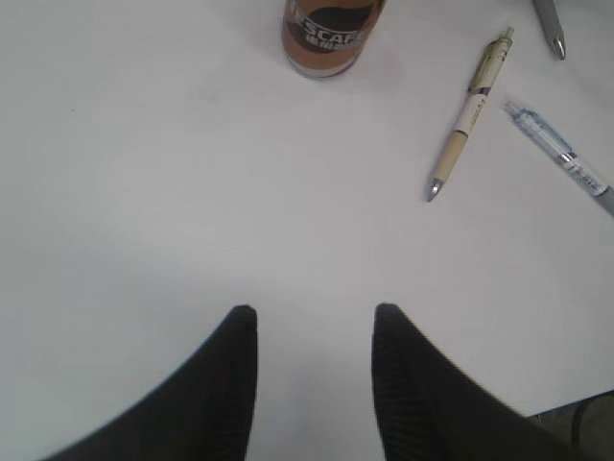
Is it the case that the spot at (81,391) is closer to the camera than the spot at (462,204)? Yes
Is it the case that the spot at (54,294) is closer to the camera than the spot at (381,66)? Yes
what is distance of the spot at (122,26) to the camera 12.7 inches
